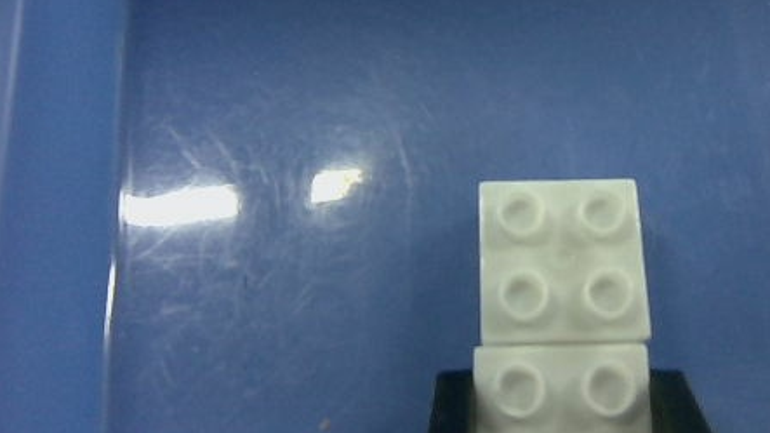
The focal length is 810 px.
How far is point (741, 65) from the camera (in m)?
0.20
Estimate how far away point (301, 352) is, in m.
0.17
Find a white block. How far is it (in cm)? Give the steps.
Pixel: (562, 277)
Opposite edges: (480, 263), (643, 260)
Apparent span = sqrt((643 - 480)^2 + (263 - 260)^2) = 163 px
Physical span ≈ 3.1 cm
Depth = focal length * physical span / apparent span = 810 * 3.1 / 163 = 15.4 cm
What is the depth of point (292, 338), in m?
0.17
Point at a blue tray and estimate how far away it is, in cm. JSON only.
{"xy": [46, 237], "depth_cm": 15.8}
